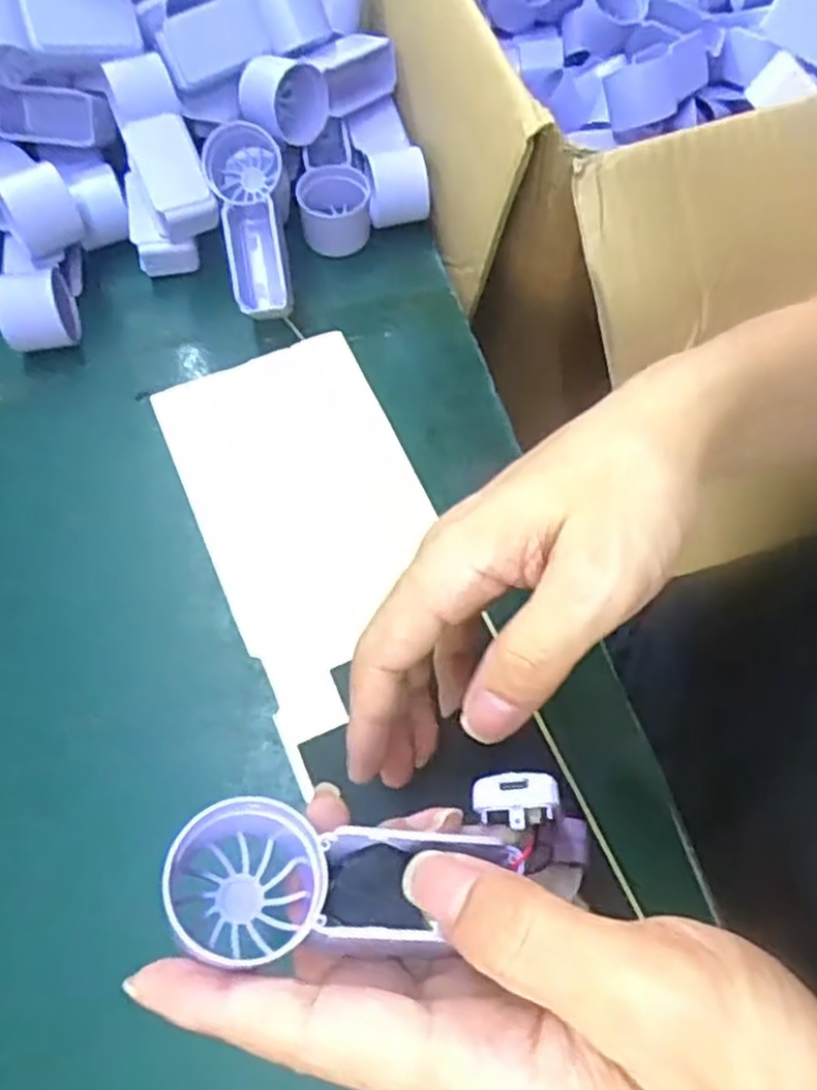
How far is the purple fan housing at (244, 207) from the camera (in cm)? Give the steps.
Opposite edges: (232, 122), (280, 318)
Real span ≈ 10.5 cm
Apparent span = √((280 - 232)² + (318 - 122)²) = 202 px
Focal length ≈ 810 px
Depth = focal length × real span / apparent span = 810 × 10.5 / 202 = 42.1 cm
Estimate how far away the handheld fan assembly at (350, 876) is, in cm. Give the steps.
Opposite edges: (160, 891), (585, 853)
Real span ≈ 11.5 cm
Apparent span = √((585 - 160)² + (891 - 853)²) = 427 px
Depth = focal length × real span / apparent span = 810 × 11.5 / 427 = 21.8 cm
